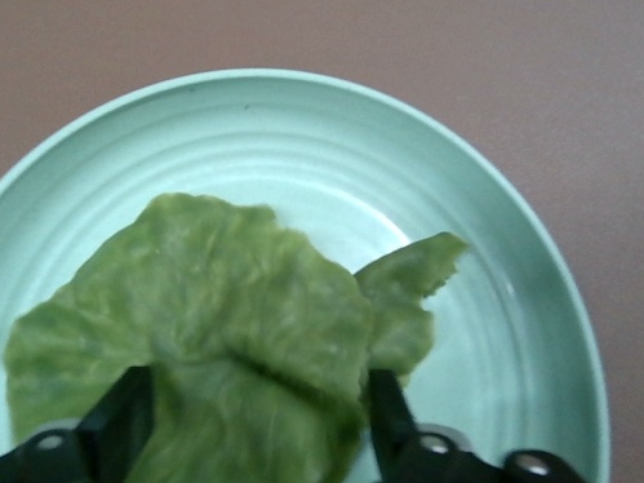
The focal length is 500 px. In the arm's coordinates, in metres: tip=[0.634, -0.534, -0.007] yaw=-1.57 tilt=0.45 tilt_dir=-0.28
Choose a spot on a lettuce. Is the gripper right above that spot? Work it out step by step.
Lettuce: at (261, 337)
Where the gripper would land: (261, 404)
Error right in the image ≈ -0.002 m
Error up in the image ≈ 0.019 m
Image right, in the arm's axes = (cos(yaw), sin(yaw)) = (cos(-1.57), sin(-1.57)) = (0.001, -1.000)
Image up, in the arm's axes = (-sin(yaw), cos(yaw)) = (1.000, 0.001)
Move = error right × image right + error up × image up = -0.002 × (0.001, -1.000) + 0.019 × (1.000, 0.001) = (0.019, 0.002) m
Target = tip + move = (0.634, -0.534) + (0.019, 0.002) = (0.653, -0.532) m
Distance to move = √(0.019² + 0.002²) = 0.019 m
Lined up (within 0.02 m)? 0.019 < 0.02, so yes
